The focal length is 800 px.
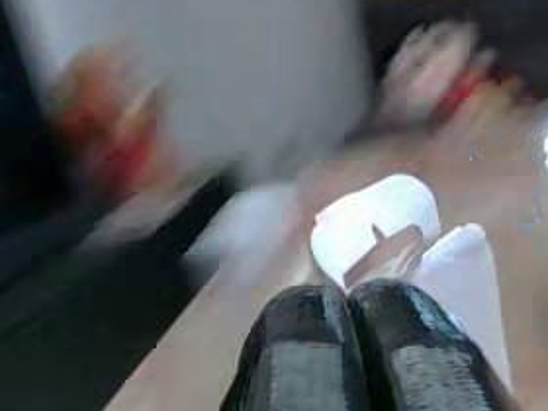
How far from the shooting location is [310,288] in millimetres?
88

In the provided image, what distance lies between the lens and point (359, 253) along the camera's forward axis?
119 millimetres

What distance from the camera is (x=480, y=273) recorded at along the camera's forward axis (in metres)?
0.14

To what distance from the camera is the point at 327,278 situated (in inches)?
4.60

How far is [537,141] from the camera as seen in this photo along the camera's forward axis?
0.89 meters

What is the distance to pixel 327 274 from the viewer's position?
118 millimetres

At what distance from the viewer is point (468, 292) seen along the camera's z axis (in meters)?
0.13
